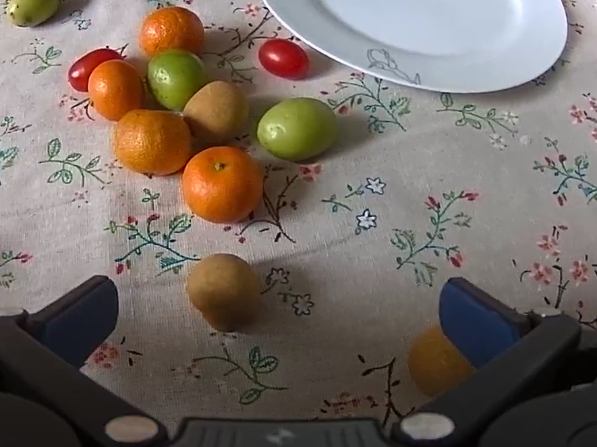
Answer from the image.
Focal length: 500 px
need width of the yellowish fruit at 216,116 -> about 0.028 m
Range to the floral cloth at 515,192? -> about 0.218 m
Which is further into the scene, the yellowish fruit at 216,116 or the brown fruit at 437,365? -> the yellowish fruit
